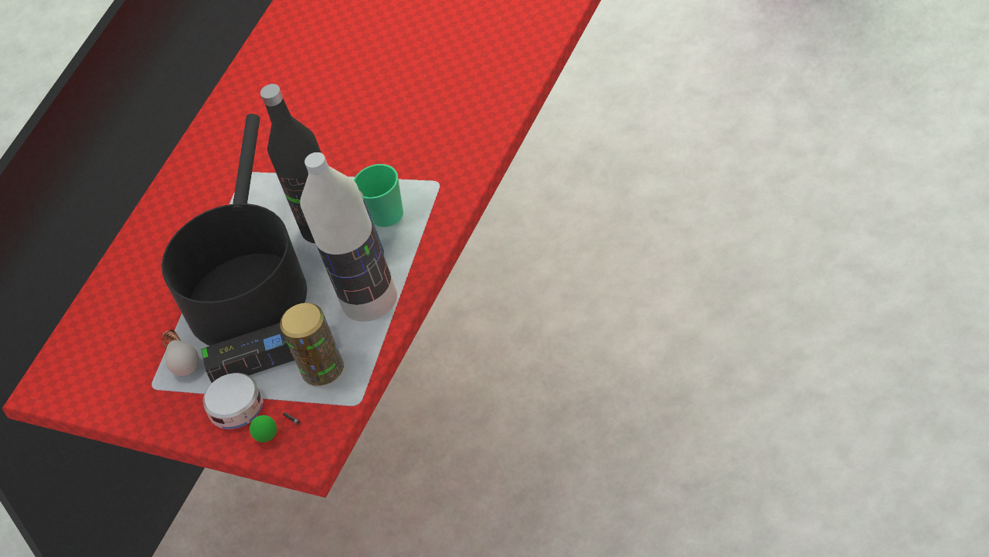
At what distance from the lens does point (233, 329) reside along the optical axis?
3.579 metres

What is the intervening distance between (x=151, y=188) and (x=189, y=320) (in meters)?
0.369

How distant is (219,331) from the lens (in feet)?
11.771

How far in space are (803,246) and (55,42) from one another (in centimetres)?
185.5

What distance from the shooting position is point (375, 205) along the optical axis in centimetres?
367.2

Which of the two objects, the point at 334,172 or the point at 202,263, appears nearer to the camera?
the point at 334,172

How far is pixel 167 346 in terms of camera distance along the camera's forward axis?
142.00 inches

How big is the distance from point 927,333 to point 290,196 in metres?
1.270

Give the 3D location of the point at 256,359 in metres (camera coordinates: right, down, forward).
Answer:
(-0.357, 0.121, 3.556)

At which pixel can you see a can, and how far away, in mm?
(311, 344), 3460 mm

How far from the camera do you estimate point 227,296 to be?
3.690 metres

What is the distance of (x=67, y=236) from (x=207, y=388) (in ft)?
1.689

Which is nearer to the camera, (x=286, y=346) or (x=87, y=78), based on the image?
(x=286, y=346)

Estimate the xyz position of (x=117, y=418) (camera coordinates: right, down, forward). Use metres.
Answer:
(-0.569, 0.211, 3.580)

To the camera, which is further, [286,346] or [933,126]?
[933,126]

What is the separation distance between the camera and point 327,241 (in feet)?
11.379

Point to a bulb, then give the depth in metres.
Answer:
(179, 354), 3.571 metres

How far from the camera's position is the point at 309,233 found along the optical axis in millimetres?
3714

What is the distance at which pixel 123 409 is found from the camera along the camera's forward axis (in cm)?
359.0
